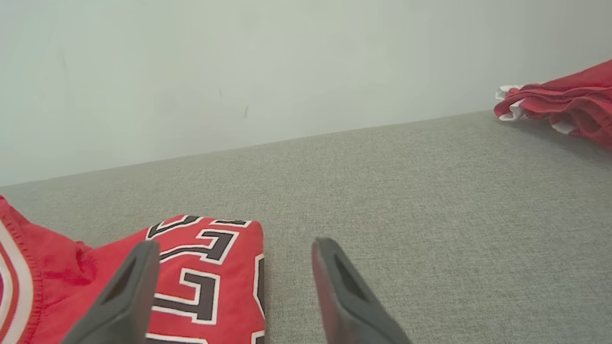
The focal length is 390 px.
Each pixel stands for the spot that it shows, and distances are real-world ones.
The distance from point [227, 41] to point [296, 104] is 0.138 metres.
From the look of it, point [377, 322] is 0.078 metres from the camera.
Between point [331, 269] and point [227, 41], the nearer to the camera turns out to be point [331, 269].
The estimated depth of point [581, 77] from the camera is 0.341 metres.
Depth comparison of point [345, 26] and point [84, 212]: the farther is point [345, 26].
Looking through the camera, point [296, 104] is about 0.634 metres away.
